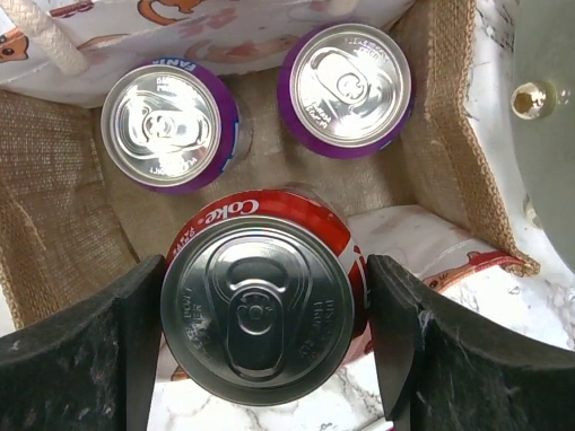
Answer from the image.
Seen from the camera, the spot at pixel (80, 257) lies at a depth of 24.5 centimeters.
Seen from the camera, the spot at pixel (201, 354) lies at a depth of 12.3 centimeters.
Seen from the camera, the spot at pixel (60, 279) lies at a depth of 21.2 centimeters.
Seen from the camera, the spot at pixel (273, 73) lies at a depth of 30.1 centimeters.
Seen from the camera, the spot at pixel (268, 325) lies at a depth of 12.1 centimeters.
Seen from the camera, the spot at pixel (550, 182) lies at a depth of 26.0 centimeters.
